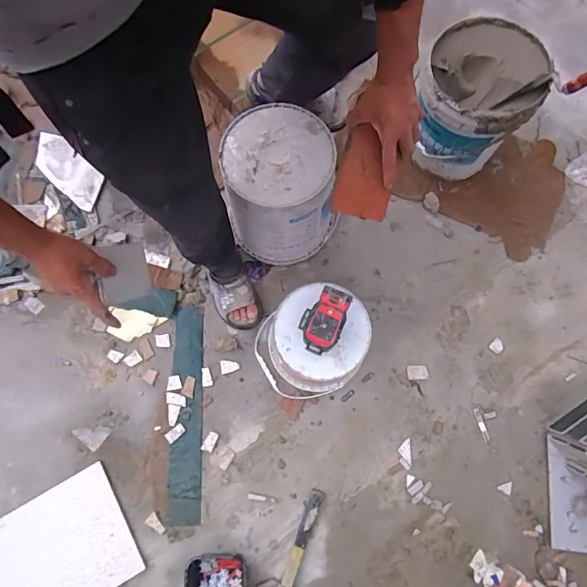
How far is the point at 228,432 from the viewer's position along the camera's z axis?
45.96 inches

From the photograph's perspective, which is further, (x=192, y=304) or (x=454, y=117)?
(x=192, y=304)

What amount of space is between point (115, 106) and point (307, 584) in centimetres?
115.0

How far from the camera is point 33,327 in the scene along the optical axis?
1232 millimetres

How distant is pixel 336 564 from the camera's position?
3.518ft

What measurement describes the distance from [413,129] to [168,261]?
0.873 m

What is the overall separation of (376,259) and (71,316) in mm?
942

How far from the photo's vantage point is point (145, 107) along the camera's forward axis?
1.813 feet

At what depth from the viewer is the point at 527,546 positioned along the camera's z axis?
1078 millimetres

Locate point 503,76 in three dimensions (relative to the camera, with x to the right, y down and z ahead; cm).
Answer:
(53.8, -55.8, 105.8)

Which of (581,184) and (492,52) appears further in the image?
(581,184)

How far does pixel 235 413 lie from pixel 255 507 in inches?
9.85

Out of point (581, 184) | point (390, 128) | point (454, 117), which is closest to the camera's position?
point (390, 128)

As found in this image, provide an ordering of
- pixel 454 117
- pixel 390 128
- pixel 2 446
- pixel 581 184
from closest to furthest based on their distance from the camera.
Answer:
pixel 390 128
pixel 454 117
pixel 2 446
pixel 581 184

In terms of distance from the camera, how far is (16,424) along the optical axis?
1.172m

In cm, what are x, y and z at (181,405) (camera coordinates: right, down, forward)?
(-31.9, 32.1, 117.8)

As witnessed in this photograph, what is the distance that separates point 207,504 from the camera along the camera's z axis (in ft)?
3.671

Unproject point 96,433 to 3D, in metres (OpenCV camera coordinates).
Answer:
(-0.557, 0.395, 1.167)

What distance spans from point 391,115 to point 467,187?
0.847m

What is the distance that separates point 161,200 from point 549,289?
3.823 feet

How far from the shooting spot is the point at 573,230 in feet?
4.230

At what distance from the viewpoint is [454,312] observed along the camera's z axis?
47.96 inches

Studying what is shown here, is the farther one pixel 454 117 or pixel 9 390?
pixel 9 390
